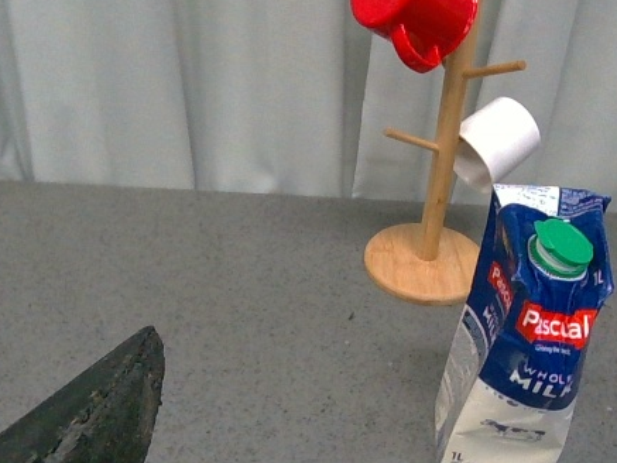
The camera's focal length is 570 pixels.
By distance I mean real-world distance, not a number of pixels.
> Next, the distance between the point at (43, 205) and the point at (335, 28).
15.3 in.
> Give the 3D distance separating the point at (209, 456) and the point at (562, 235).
10.8 in.
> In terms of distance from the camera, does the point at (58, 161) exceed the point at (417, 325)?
Yes.
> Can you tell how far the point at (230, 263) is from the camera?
23.0 in.
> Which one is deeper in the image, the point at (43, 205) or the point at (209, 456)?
The point at (43, 205).
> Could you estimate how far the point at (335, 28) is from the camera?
23.4 in.
